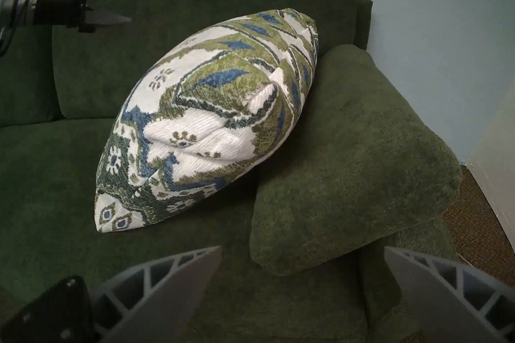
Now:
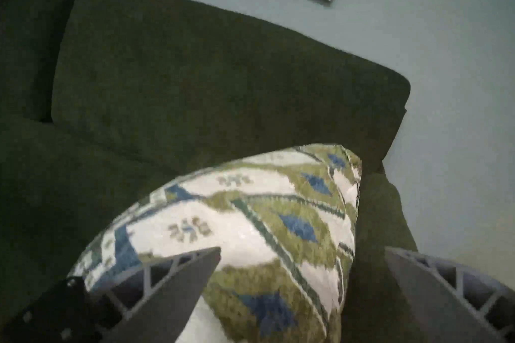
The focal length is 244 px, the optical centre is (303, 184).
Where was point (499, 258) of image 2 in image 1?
out of view
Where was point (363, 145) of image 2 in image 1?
[327, 28]
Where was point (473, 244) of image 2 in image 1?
[489, 129]
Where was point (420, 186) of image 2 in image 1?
[416, 80]
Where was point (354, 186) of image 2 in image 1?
[306, 29]
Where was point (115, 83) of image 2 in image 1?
[106, 58]
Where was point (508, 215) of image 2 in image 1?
[514, 87]
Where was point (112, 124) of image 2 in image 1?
[114, 94]
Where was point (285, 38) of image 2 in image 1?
out of view
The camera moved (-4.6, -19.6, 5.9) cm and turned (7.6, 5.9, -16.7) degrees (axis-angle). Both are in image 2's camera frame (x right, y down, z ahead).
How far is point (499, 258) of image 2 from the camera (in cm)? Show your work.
In image 1: out of view, so can't triangulate
Depth ≈ 110.6 cm
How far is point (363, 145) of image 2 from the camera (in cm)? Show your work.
In image 1: (327, 28)
Lens distortion: too large to triangulate
Depth ≈ 60.4 cm
